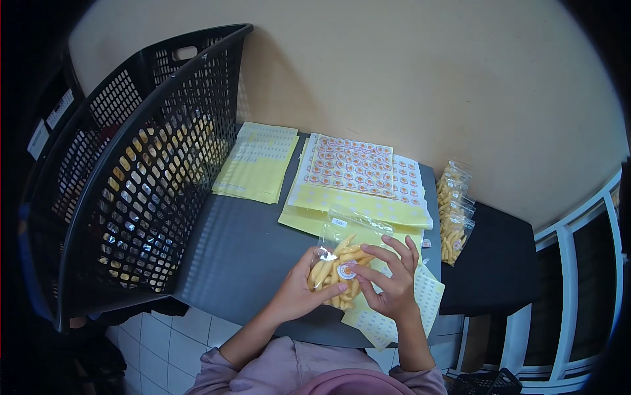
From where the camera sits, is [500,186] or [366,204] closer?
[366,204]

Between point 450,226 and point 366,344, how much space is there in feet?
1.242

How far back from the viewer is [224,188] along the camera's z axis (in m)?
0.433

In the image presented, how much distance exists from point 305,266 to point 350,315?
17.0cm

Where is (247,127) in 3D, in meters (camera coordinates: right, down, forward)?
(-0.227, -0.231, 0.518)

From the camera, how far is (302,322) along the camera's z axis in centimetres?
32.4

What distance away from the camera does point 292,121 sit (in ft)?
1.672

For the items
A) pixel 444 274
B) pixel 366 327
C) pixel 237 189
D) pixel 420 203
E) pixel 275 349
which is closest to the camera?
pixel 275 349

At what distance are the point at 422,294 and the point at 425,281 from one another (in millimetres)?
30

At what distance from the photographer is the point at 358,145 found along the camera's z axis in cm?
53.7

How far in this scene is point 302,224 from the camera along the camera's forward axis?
0.416 meters

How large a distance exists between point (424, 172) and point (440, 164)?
0.076m

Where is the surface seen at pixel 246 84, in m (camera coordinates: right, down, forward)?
(-0.199, -0.308, 0.408)

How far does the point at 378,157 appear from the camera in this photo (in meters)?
0.527

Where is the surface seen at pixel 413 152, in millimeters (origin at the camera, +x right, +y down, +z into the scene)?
(260, -165, 549)

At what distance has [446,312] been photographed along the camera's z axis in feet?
3.148

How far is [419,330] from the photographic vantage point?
0.267m

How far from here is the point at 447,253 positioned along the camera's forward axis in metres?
0.475

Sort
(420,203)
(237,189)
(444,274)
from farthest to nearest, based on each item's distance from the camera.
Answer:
(444,274) > (420,203) > (237,189)

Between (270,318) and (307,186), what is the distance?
0.297m

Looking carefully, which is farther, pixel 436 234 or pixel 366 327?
pixel 436 234

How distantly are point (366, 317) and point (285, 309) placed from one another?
0.198 meters
